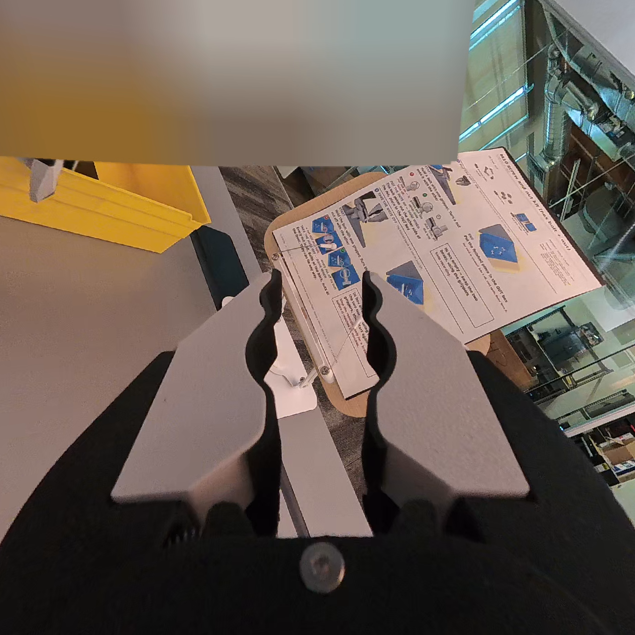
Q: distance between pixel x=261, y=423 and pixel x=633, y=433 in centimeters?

647.4 cm

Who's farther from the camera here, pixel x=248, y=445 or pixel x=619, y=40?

pixel x=619, y=40

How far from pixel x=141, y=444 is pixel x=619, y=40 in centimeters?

340.0 cm

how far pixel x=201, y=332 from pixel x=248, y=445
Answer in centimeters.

3.9 cm

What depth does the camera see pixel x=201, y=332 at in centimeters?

10.0 cm

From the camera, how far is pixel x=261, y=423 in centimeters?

7.5 cm

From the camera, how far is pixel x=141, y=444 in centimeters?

7.2 cm

